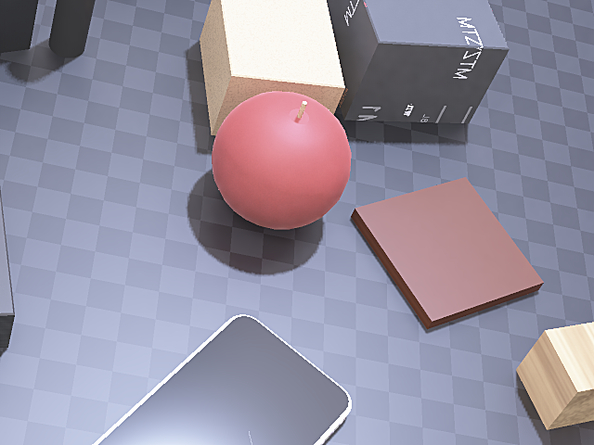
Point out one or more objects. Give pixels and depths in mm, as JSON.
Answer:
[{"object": "box", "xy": [268, 53], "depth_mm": 720}]

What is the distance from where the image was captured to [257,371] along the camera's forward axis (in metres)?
0.635

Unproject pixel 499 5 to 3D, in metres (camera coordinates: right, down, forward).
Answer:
(0.136, -0.146, 0.889)

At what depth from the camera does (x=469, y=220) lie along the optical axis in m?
0.741

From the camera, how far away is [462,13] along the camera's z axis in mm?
765

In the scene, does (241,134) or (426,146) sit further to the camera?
(426,146)

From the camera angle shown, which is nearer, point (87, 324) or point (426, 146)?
point (87, 324)

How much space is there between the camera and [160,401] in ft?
1.999

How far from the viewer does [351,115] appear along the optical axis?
77.2cm

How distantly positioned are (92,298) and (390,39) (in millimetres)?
223

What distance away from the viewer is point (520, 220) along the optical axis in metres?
0.764

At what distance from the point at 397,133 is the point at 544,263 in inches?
4.56

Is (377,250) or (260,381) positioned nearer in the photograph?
(260,381)

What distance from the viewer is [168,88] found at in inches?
29.58

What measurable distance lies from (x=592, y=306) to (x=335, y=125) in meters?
0.183

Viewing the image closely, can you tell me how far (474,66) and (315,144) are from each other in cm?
14.5

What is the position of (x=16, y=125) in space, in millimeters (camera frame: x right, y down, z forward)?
(-149, -51, 702)

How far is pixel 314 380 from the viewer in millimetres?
641
